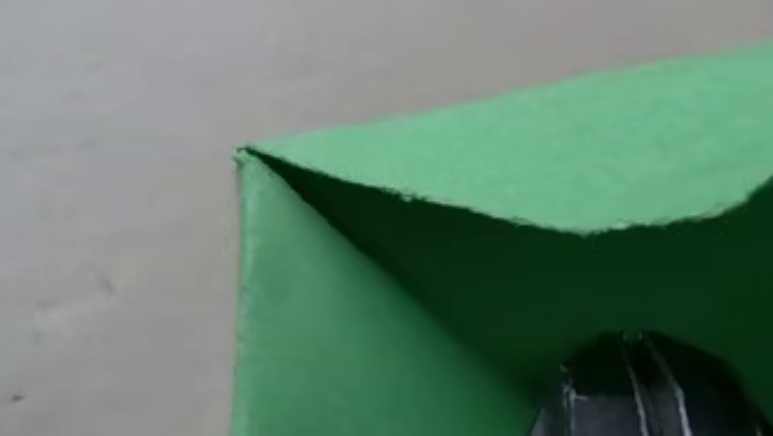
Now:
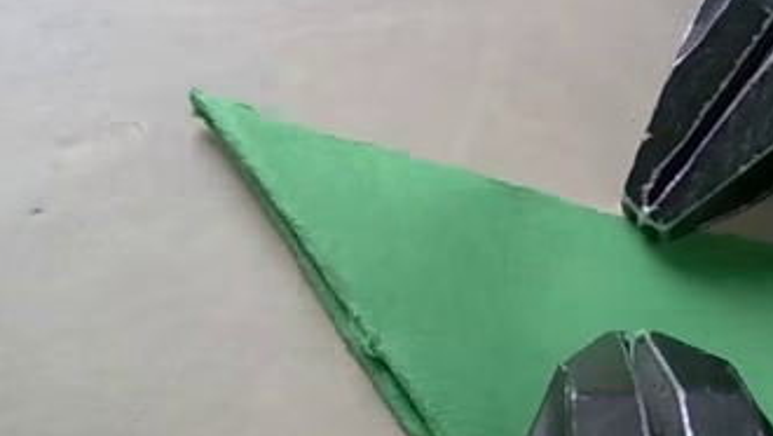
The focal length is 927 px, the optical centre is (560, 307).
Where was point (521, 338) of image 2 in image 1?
out of view
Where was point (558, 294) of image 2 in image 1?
out of view
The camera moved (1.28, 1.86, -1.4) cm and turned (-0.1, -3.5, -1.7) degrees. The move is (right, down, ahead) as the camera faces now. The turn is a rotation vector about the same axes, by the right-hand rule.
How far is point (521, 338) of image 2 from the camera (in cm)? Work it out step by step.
Same point in image 1: out of view, so can't triangulate
Estimated depth: about 10.2 cm
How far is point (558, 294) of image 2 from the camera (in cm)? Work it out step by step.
Same point in image 1: out of view, so can't triangulate
Estimated depth: about 10.7 cm
